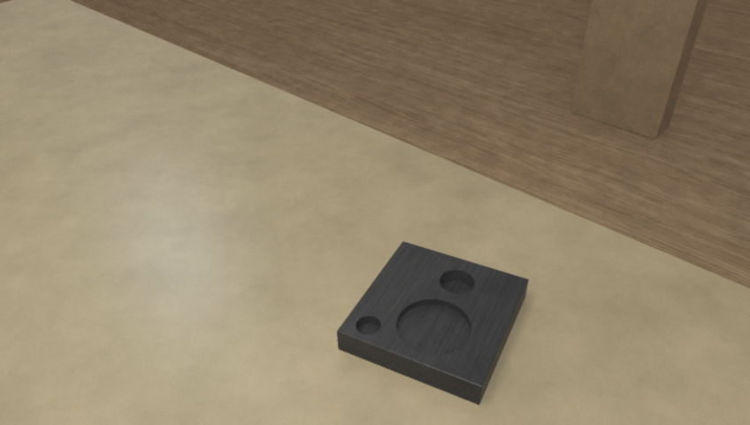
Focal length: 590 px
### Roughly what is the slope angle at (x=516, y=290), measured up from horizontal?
About 0°

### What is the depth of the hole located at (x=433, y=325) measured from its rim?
About 0.6 centimetres

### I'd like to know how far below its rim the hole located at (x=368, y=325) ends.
About 0.8 centimetres

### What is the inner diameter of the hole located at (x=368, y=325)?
About 1.7 centimetres

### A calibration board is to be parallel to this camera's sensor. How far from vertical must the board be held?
About 37°

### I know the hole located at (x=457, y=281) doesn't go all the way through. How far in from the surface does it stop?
About 1.1 centimetres

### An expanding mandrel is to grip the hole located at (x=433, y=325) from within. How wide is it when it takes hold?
About 5.0 centimetres

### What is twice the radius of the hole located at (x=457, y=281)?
About 2.5 centimetres

